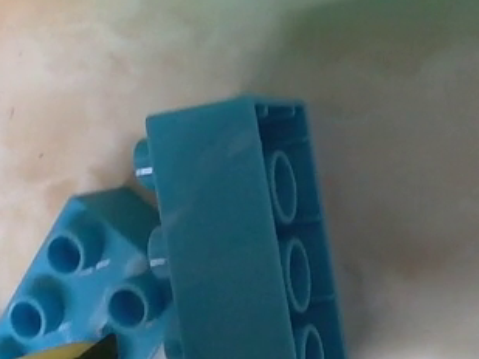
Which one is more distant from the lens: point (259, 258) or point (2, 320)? point (2, 320)
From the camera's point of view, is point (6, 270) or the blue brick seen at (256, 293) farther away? point (6, 270)
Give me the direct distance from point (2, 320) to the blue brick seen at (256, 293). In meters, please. 0.062 m
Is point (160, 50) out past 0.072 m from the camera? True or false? true
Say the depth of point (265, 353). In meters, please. 0.098 m
